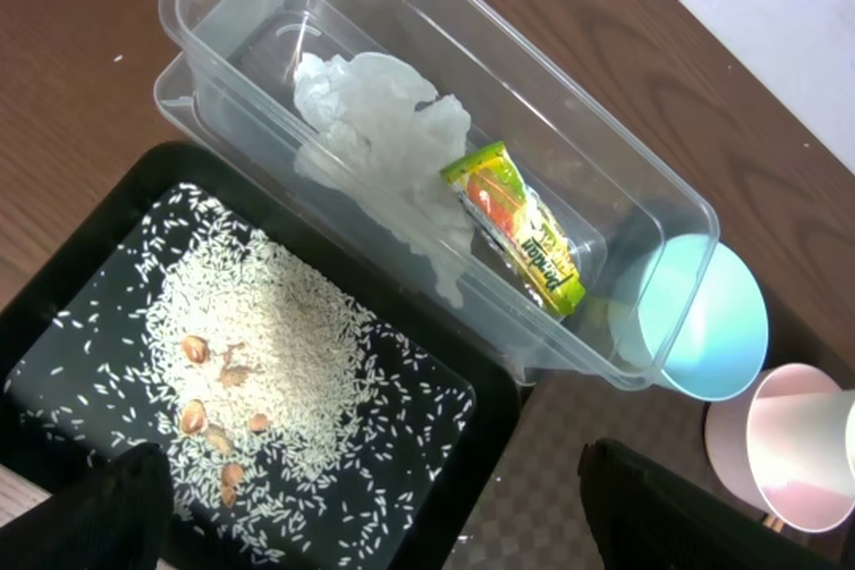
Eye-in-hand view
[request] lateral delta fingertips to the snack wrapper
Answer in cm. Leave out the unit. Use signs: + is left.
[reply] -9.8
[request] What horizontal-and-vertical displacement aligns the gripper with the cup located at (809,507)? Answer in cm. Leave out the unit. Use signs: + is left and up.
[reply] (-32.4, -24.1)
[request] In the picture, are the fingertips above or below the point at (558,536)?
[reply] above
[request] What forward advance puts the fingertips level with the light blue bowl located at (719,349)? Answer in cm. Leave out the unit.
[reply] 26.6
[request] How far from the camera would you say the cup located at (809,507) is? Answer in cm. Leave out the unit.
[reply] 37.7
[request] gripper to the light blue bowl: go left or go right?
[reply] right
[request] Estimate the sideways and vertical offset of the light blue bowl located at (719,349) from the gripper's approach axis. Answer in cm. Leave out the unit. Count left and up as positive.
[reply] (-27.0, -14.7)
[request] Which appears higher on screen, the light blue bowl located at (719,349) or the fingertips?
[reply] the light blue bowl located at (719,349)
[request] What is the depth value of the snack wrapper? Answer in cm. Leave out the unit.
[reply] 36.1
